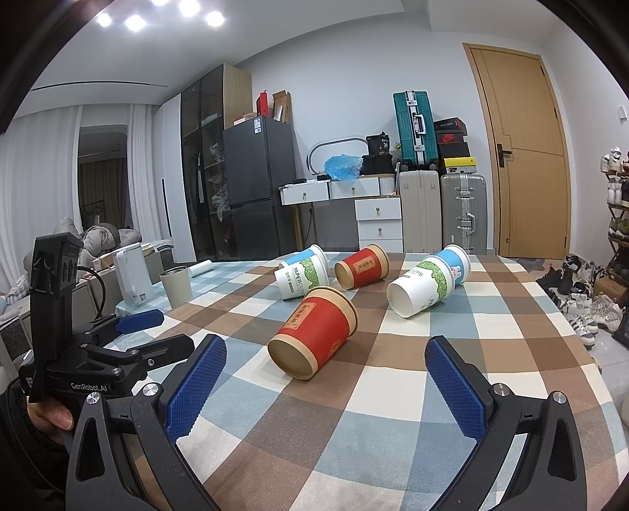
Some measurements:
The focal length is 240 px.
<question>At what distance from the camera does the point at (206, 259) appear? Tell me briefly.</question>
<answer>Its depth is about 2.68 m.</answer>
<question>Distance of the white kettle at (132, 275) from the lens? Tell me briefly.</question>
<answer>It's roughly 0.68 m from the lens.</answer>
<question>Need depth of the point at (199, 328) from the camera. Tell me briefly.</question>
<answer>Somewhere near 0.35 m.</answer>
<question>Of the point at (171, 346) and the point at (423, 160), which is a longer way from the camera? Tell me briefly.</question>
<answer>The point at (423, 160) lies farther out.</answer>
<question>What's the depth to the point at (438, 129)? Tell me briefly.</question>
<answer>It's 1.54 m away.</answer>
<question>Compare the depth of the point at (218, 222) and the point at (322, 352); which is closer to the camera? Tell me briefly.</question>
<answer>That's the point at (322, 352).</answer>
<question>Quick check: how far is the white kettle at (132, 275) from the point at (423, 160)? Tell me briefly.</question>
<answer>About 1.88 m, straight-line.</answer>
